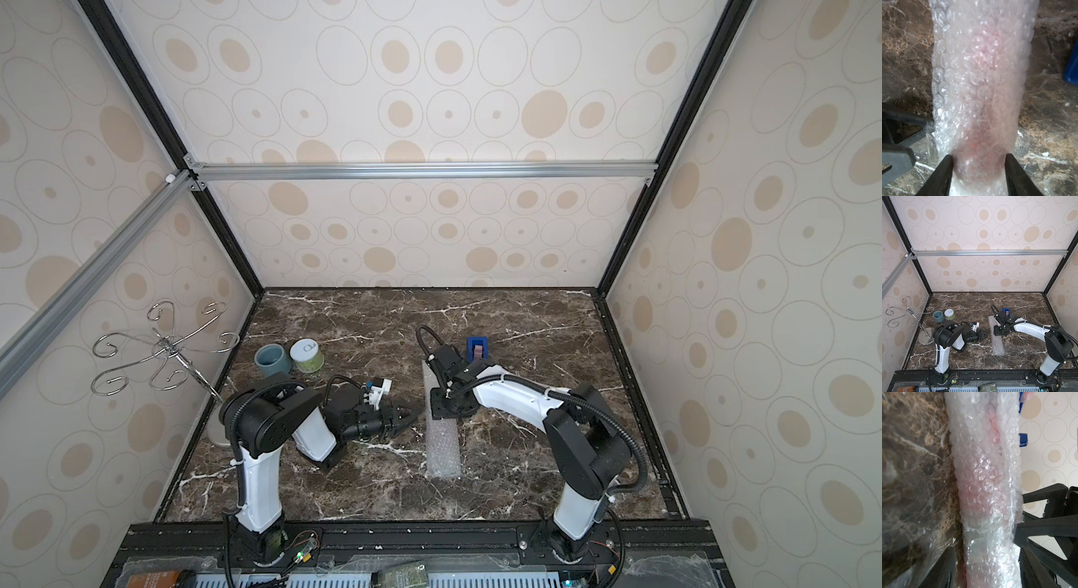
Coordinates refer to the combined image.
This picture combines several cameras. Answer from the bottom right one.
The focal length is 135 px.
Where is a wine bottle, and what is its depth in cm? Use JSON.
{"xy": [978, 492], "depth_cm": 10.9}
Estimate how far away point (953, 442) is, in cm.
11.0
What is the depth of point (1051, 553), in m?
0.124
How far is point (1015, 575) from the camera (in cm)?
12.9
